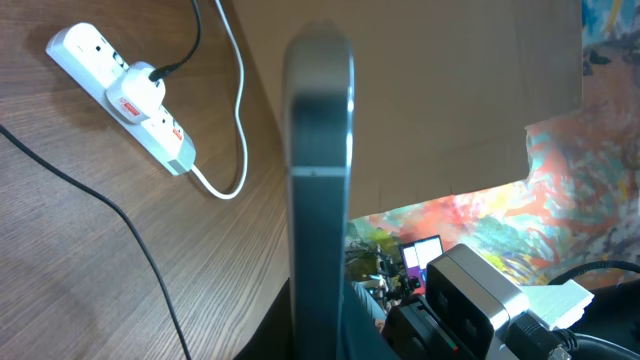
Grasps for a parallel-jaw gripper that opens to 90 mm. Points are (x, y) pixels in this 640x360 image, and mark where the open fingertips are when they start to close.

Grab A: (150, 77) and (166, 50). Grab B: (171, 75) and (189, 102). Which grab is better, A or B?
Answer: A

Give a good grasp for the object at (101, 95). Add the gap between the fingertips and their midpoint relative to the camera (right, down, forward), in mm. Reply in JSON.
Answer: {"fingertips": [[152, 57], [171, 87]], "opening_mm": 36, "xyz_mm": [-179, -123, 365]}

